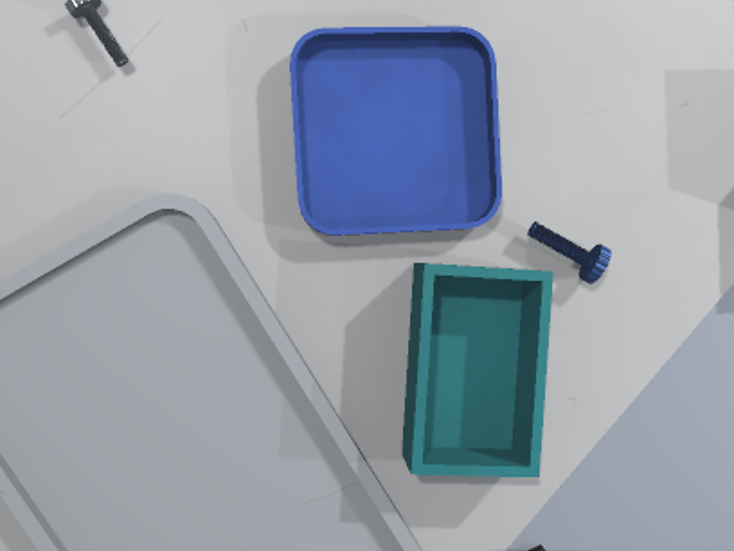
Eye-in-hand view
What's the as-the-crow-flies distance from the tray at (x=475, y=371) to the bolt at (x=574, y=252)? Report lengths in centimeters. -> 7.3
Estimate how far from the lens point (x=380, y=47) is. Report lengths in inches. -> 14.1
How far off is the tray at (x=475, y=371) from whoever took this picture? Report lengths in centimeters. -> 36.7
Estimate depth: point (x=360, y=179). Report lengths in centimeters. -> 36.0
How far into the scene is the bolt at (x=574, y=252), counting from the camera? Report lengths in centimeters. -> 35.9
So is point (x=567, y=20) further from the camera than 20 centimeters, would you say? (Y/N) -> Y
